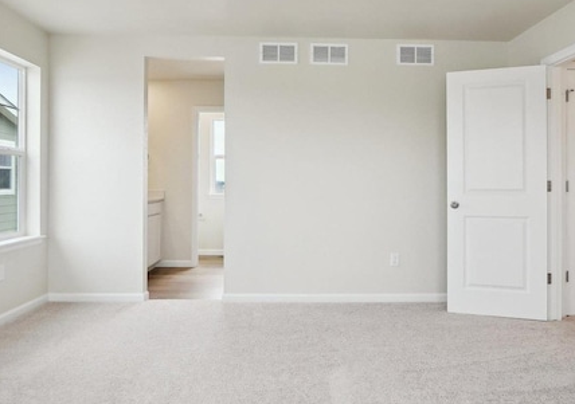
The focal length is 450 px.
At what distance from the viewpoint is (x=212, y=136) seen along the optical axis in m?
7.57

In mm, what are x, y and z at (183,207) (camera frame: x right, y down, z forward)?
(-1457, 76, 6331)

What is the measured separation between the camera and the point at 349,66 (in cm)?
422

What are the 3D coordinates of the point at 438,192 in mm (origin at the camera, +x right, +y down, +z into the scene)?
(1451, -90, 4255)

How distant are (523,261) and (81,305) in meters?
3.88

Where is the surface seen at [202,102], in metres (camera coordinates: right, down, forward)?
(-1.19, -1.39, 6.32)

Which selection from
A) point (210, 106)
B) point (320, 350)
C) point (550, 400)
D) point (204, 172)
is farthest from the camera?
point (204, 172)

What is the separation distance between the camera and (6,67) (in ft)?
12.3

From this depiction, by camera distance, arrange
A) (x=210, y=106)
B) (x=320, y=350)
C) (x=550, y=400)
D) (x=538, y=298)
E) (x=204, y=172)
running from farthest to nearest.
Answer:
(x=204, y=172) > (x=210, y=106) > (x=538, y=298) > (x=320, y=350) > (x=550, y=400)

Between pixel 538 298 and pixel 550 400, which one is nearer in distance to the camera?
pixel 550 400

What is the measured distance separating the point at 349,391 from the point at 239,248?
6.97 feet

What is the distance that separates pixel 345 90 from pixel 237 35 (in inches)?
44.6

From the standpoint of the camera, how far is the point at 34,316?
12.4 feet

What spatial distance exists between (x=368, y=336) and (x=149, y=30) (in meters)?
3.21

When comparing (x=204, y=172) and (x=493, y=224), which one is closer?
(x=493, y=224)

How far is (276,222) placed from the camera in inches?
167

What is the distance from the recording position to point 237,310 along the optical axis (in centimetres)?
396

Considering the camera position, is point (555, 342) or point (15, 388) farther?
point (555, 342)

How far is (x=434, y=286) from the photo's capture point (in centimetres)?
425

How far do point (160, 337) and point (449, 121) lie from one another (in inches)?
116

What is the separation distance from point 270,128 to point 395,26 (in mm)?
1418

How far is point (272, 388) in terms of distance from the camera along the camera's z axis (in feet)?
7.82

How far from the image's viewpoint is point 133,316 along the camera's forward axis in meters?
3.79
